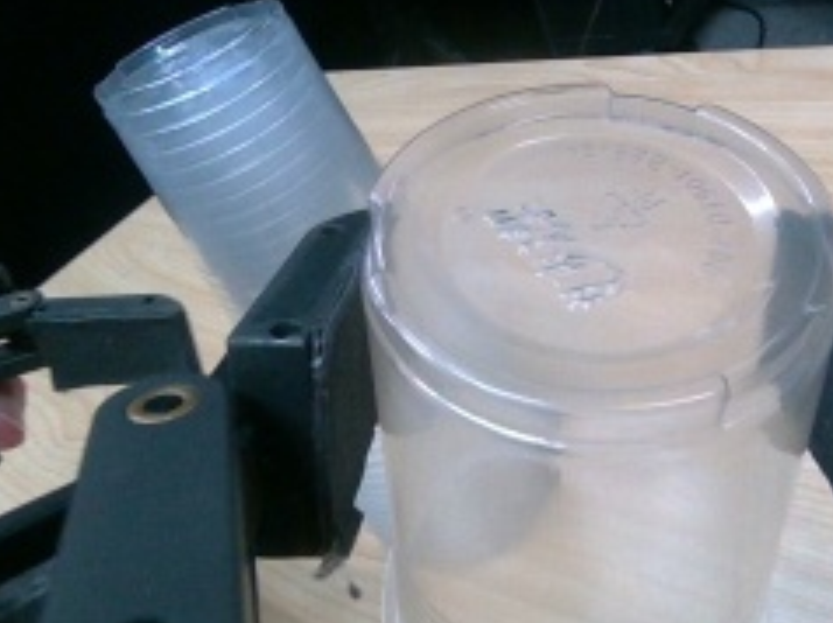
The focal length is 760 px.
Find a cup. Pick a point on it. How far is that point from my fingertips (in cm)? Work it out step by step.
Where the fingertips would meet: at (566, 278), depth ≈ 11.2 cm
Cup: at (607, 260), depth ≈ 8.2 cm
Ahead = object depth − fingertip depth = 8.2 − 11.2 = -3.0 cm
Right of the fingertips ≈ 0.2 cm
Down from the fingertips ≈ -0.4 cm
Straight-line distance = √(ahead² + right² + down²) = √((-3.0)² + 0.2² + (-0.4)²) = 3.0 cm
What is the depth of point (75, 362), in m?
0.199
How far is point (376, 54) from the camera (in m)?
1.597
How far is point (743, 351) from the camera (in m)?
0.072
